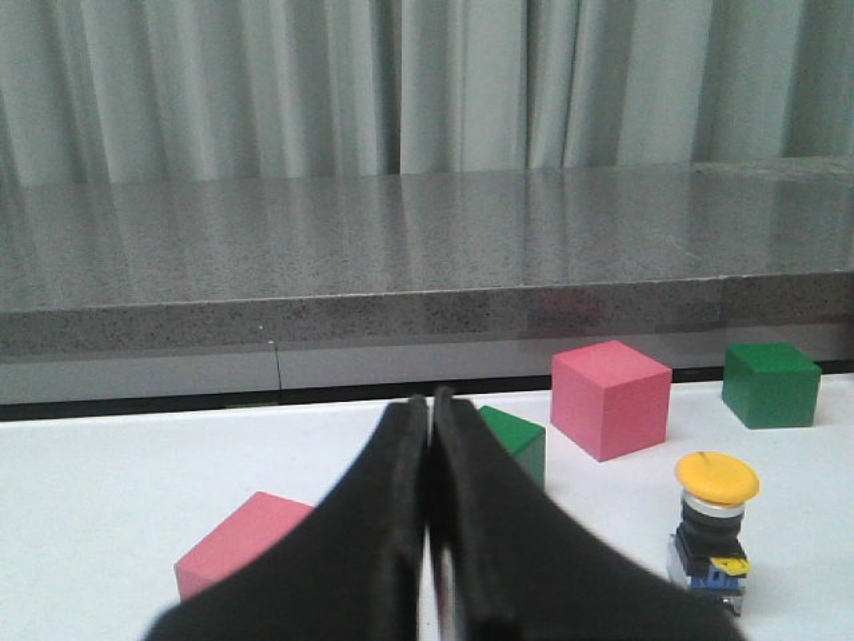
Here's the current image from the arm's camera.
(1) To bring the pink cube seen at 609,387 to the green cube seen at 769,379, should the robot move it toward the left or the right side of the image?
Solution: right
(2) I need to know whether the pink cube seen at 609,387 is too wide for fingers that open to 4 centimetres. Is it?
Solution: yes
